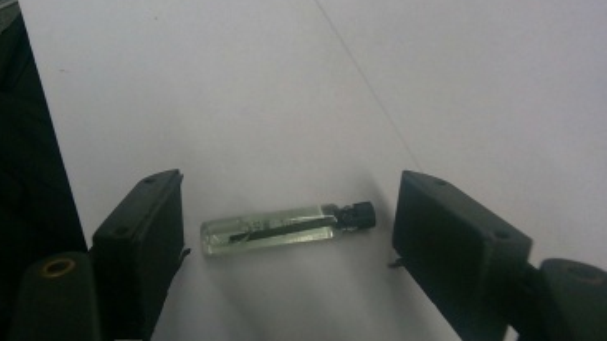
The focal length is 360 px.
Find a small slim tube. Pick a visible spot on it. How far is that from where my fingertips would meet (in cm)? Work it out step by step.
Where the fingertips would meet: pixel (284, 201), depth ≈ 11.2 cm
Small slim tube: pixel (318, 222), depth ≈ 10.6 cm
Forward = object depth − fingertip depth = 10.6 − 11.2 = -0.6 cm
Right of the fingertips ≈ 1.0 cm
Down from the fingertips ≈ 0.6 cm
Distance = √(forward² + right² + down²) = √((-0.6)² + 1.0² + 0.6²) = 1.3 cm
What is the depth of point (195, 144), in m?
0.124
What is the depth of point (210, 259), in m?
0.114
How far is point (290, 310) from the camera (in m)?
0.108
